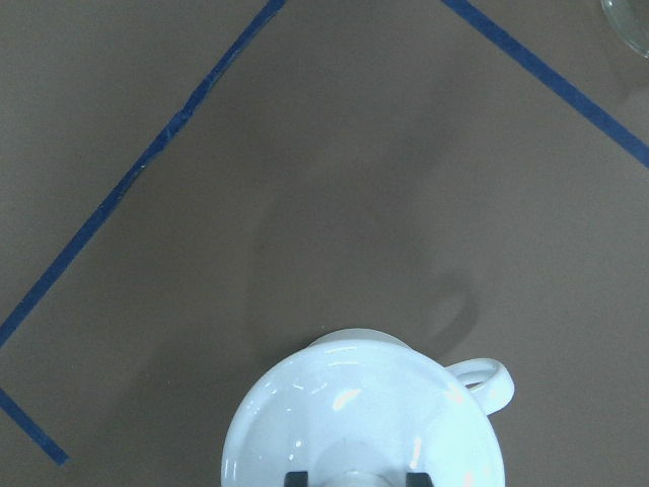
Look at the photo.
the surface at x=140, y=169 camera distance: 31 cm
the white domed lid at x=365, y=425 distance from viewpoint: 18 cm
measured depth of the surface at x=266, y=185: 30 cm
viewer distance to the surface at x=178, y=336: 31 cm
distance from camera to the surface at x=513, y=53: 29 cm
